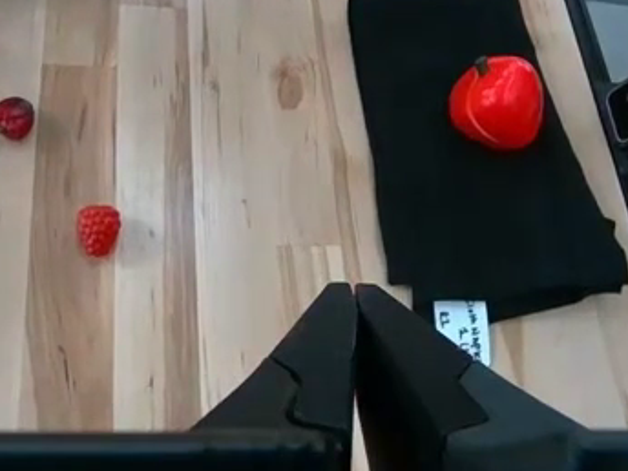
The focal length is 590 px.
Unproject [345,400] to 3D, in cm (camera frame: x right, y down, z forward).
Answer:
(0.3, 1.8, 6.4)

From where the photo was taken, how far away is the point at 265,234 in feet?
1.16

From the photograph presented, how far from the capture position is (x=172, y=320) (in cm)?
32.3

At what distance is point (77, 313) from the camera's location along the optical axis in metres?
0.31

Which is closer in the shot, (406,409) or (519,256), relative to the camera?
(406,409)

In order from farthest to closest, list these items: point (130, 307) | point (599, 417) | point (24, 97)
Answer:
point (599, 417)
point (24, 97)
point (130, 307)

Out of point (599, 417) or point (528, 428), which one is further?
point (599, 417)

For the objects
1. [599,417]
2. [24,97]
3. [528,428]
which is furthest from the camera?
[599,417]

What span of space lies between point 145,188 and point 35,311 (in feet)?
0.29

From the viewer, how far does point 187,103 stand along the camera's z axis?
36.8cm

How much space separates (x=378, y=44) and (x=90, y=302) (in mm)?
256

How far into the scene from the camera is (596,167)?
441mm

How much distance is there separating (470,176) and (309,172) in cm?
10.7

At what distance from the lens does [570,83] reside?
464 millimetres

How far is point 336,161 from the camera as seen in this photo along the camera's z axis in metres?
0.38

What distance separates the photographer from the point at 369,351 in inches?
3.41

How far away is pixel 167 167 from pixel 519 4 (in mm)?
294

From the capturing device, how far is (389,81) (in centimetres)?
40.6

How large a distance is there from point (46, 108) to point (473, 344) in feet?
0.95

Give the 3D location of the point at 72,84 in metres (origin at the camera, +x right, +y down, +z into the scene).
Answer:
(-0.146, -0.091, 0.351)

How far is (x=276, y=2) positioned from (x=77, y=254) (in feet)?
0.73

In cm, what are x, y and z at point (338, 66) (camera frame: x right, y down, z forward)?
(1.7, -11.8, 40.8)

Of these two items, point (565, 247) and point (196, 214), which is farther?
point (565, 247)
